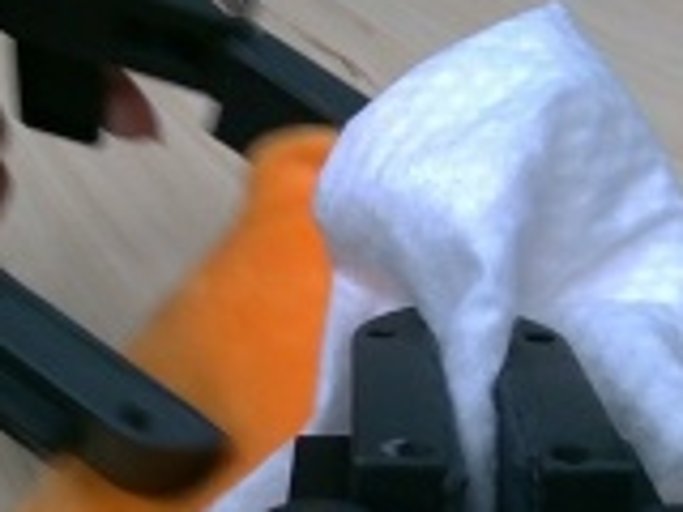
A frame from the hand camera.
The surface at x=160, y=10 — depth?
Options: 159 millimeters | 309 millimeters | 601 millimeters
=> 159 millimeters
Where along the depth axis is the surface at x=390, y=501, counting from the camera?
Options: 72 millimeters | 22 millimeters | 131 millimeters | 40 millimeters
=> 72 millimeters
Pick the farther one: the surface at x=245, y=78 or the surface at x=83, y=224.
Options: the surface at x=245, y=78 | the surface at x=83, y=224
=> the surface at x=83, y=224
